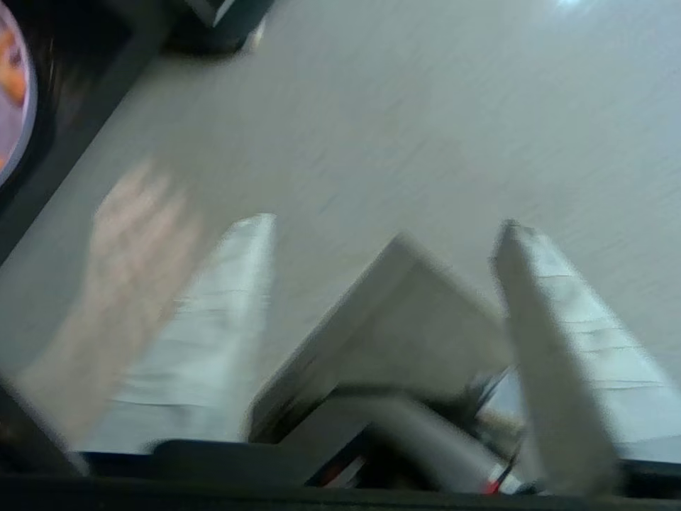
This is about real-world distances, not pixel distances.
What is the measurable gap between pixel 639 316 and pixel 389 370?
7.39 inches

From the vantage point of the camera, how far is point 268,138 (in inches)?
15.26

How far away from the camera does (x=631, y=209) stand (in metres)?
0.333

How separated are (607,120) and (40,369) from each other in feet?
1.730

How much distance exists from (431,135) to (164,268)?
0.253 metres

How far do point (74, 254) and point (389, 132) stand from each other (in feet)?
0.999

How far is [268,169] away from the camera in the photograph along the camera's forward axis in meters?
0.386

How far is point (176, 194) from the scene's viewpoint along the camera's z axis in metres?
0.401

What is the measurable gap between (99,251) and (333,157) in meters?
0.229

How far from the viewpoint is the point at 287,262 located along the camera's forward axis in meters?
0.378

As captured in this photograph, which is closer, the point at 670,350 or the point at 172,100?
the point at 670,350

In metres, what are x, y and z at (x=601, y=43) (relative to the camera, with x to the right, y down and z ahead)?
(0.198, -0.161, 0.344)

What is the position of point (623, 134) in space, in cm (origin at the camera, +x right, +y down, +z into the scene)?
(21.0, -9.0, 33.8)

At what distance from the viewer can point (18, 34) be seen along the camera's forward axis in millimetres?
358

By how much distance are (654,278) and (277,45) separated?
35.0 centimetres

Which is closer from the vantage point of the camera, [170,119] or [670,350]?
[670,350]

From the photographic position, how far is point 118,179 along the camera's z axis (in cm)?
41.1

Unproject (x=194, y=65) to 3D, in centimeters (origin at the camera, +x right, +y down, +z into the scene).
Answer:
(-13.2, -16.9, 40.5)

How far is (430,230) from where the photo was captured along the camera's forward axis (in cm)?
35.6

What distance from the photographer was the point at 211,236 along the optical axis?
1.291ft
